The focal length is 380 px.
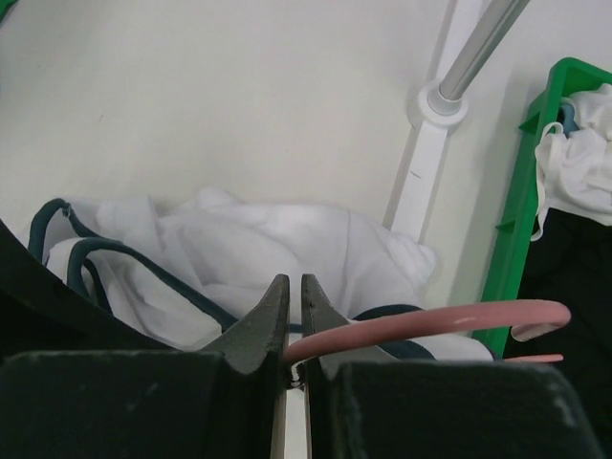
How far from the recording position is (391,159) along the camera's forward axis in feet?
1.303

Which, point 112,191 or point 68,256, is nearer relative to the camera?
point 68,256

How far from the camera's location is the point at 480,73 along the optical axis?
17.24 inches

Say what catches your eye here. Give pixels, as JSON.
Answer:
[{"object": "hanger", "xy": [429, 322]}]

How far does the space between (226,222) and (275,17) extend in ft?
0.905

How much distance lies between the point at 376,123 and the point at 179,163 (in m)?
0.211

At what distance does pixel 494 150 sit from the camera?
41.4 centimetres

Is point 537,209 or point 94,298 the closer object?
point 94,298

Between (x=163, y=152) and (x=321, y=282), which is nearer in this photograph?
(x=321, y=282)

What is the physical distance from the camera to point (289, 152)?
0.386 meters

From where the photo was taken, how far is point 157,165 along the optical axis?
0.368m

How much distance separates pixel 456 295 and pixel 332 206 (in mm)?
154

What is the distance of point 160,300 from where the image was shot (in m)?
0.259

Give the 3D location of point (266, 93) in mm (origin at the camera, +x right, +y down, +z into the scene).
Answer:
(-42, -149, 401)

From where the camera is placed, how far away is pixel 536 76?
0.446m

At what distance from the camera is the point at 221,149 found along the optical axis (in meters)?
0.379

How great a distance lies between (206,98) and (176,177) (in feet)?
0.306

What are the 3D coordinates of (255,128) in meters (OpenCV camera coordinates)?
(-0.052, -0.108, 0.389)
